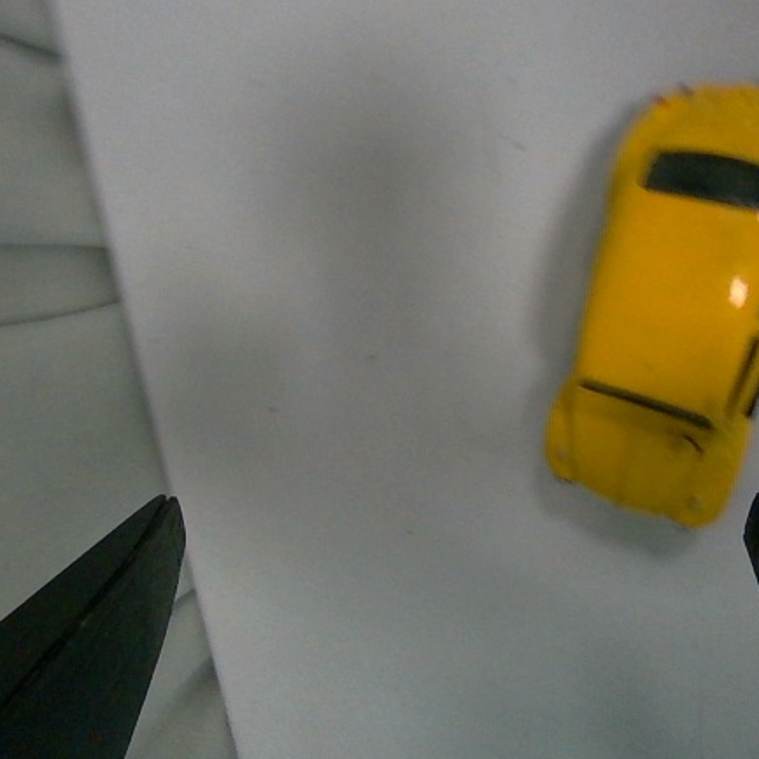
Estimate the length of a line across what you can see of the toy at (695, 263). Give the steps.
True size ≈ 9.9 cm
Edges: (620, 504), (752, 85)
Apparent size = √((752 - 620)² + (504 - 85)²) = 439 px
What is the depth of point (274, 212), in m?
0.232
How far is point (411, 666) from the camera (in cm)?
25.1
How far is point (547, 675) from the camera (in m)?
0.224
